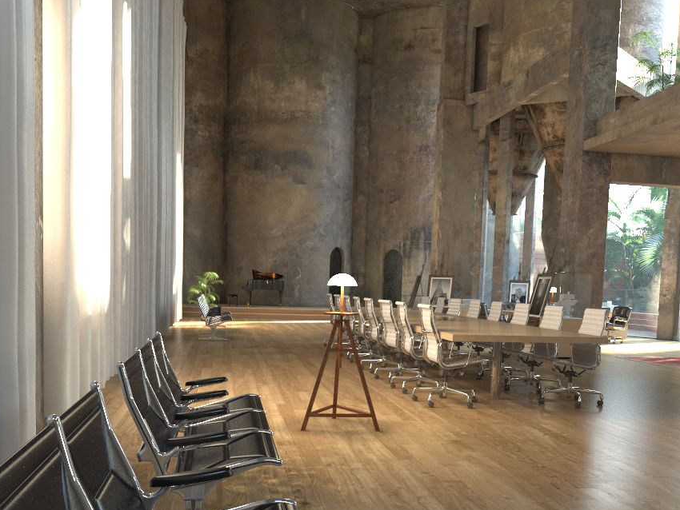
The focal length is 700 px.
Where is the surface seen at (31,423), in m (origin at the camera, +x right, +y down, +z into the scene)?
(-1.99, 1.09, 4.48)

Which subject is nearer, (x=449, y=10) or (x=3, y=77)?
(x=3, y=77)

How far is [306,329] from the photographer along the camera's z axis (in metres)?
18.2

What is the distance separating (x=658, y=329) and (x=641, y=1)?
8.07 meters

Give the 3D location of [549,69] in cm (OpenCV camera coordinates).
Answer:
(454, -399, 1582)

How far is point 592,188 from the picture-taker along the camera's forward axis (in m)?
13.5

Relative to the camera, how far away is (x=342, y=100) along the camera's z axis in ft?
89.3

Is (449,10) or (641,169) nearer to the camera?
(641,169)

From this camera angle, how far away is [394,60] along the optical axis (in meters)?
27.7

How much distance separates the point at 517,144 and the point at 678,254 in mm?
6015

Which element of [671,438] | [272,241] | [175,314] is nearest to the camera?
[671,438]

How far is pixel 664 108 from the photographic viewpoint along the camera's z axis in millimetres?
11496

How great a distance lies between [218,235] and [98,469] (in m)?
25.2

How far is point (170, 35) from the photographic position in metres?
15.5

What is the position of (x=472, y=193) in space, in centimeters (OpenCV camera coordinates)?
(379, -175, 2044)

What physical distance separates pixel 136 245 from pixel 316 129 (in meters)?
17.4

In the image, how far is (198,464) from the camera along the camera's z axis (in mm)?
3162

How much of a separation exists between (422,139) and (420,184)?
1654 millimetres

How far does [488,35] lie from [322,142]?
288 inches

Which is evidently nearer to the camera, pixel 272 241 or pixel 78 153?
pixel 78 153

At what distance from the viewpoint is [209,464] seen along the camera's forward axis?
3.12 meters

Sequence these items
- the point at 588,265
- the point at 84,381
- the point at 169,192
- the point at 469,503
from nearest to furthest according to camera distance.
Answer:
the point at 469,503
the point at 84,381
the point at 588,265
the point at 169,192

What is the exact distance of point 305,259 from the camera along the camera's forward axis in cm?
2611
